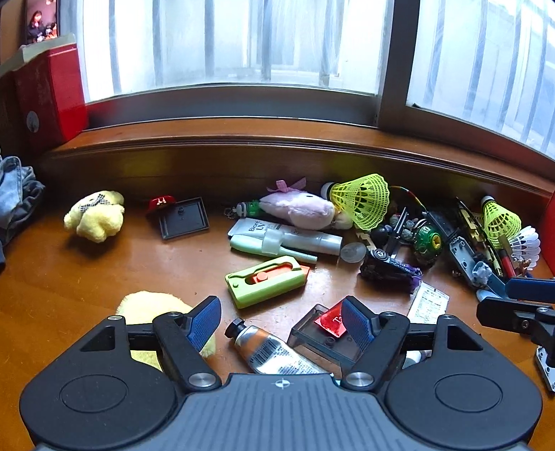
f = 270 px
Check whether the distance from the camera to the spot at (x=380, y=361) exceeds 10 cm.
No.
What distance separates the spot at (x=134, y=102) from the camera? Tell me briefly.
Roughly 41.1 cm from the viewpoint.
Say the depth of the spot at (x=233, y=120). Tell me briefly.
Roughly 38.2 cm from the viewpoint.
